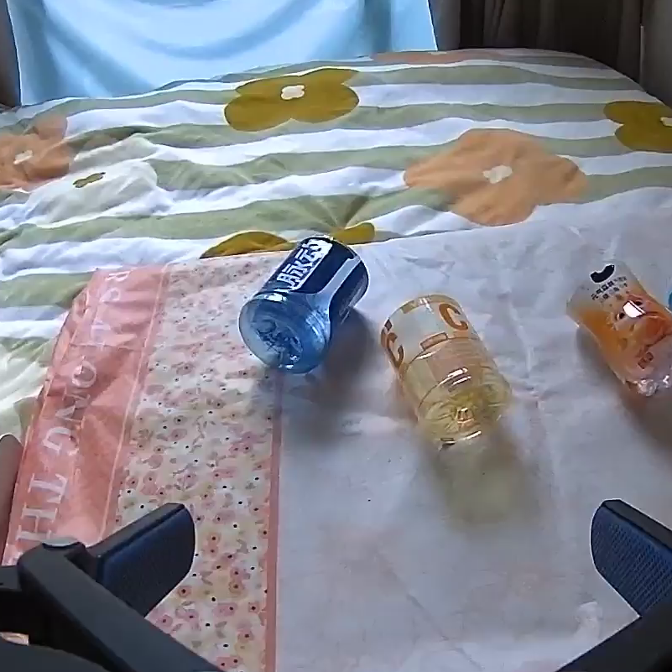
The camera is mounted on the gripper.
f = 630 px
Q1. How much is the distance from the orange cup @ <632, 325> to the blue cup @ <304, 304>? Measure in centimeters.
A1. 21.5 centimeters

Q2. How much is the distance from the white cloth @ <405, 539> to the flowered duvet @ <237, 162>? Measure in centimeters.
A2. 83.6 centimeters

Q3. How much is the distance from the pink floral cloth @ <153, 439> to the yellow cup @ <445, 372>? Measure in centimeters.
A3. 20.3 centimeters

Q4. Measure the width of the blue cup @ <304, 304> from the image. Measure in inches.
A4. 2.2 inches

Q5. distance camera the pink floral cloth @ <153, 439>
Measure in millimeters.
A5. 404 millimeters

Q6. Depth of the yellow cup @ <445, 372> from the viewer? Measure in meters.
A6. 0.365 meters

